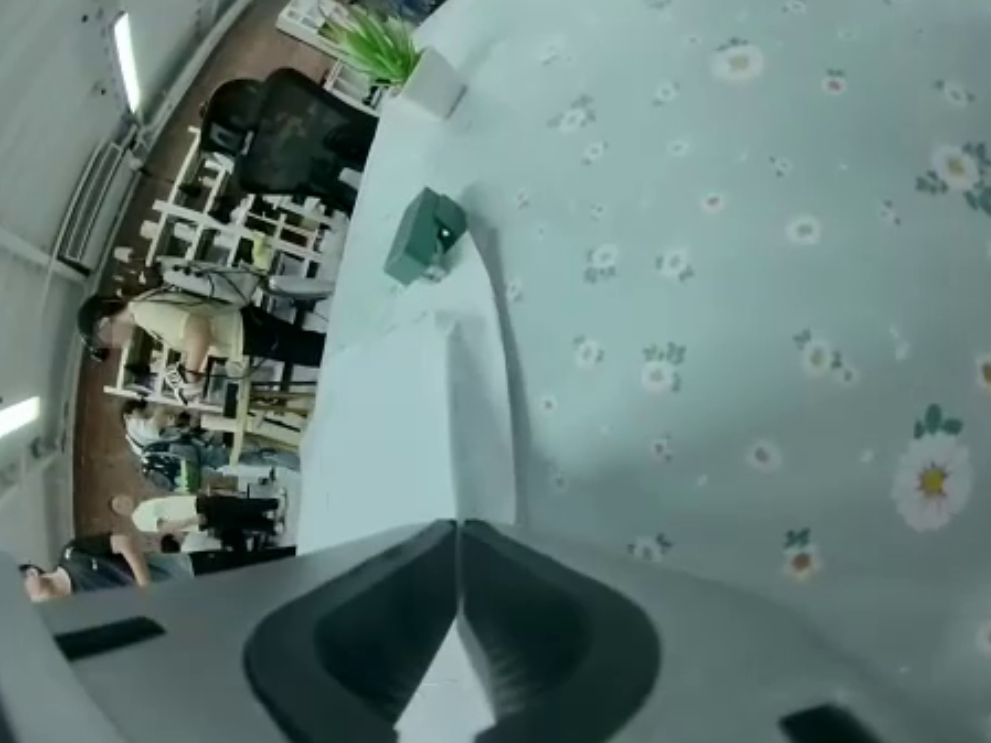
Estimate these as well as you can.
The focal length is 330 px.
The stapler less wide than 0.06 m?

yes

From where this photo was taken, how far away is the paper in metres? Roughly is fine.

approximately 0.20 m

